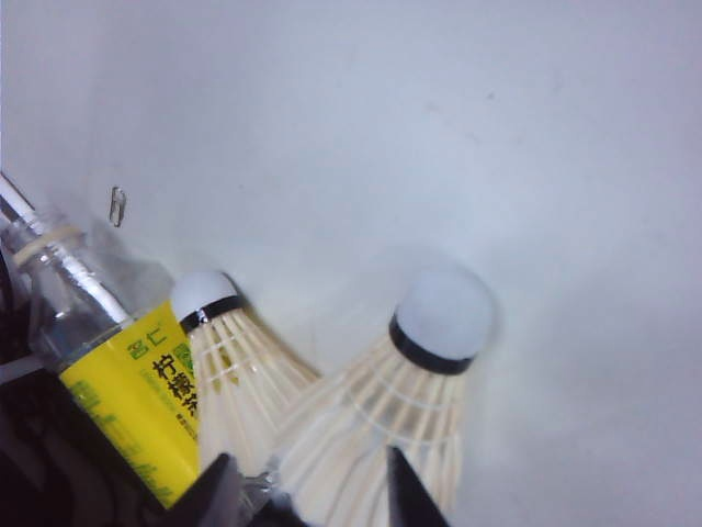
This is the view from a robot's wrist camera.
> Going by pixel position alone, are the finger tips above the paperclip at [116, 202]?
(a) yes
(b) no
b
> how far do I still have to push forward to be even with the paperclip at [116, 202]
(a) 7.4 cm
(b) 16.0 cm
b
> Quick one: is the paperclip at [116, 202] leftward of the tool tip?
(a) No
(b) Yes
b
